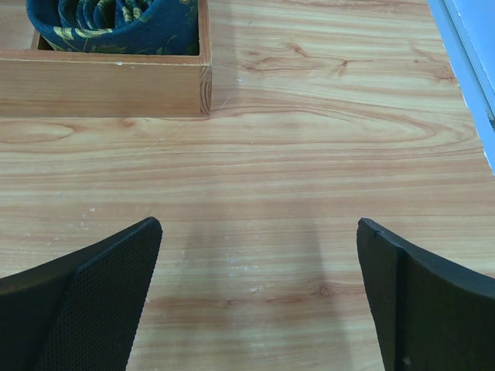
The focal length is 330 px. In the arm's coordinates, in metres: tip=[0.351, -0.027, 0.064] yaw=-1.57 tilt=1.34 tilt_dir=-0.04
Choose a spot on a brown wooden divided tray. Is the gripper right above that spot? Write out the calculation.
Brown wooden divided tray: pixel (13, 79)
Going straight down, the gripper lands at: (245, 255)
Error right in the picture ≈ -0.132 m
Error up in the picture ≈ 0.078 m
Picture right, in the arm's axes = (cos(yaw), sin(yaw)) = (cos(-1.57), sin(-1.57)) = (0.001, -1.000)
Picture up, in the arm's axes = (-sin(yaw), cos(yaw)) = (1.000, 0.001)
Move = error right · picture right + error up · picture up = -0.132 · (0.001, -1.000) + 0.078 · (1.000, 0.001) = (0.078, 0.132) m
Target = tip + move = (0.351, -0.027) + (0.078, 0.132) = (0.429, 0.105) m
Distance to move = √(0.078² + 0.132²) = 0.153 m
Lined up (within 0.02 m)? 0.153 ≥ 0.02, so no
